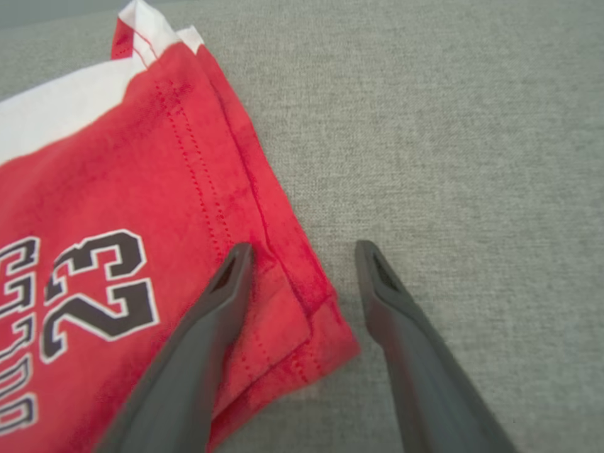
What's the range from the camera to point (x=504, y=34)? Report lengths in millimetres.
Around 155 mm
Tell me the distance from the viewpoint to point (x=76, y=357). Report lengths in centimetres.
Around 9.1 cm
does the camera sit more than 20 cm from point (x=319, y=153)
No
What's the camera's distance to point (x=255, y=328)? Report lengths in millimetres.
Around 96 mm
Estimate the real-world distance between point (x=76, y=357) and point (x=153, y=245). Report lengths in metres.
Around 0.041 m
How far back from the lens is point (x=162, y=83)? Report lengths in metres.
Around 0.126 m
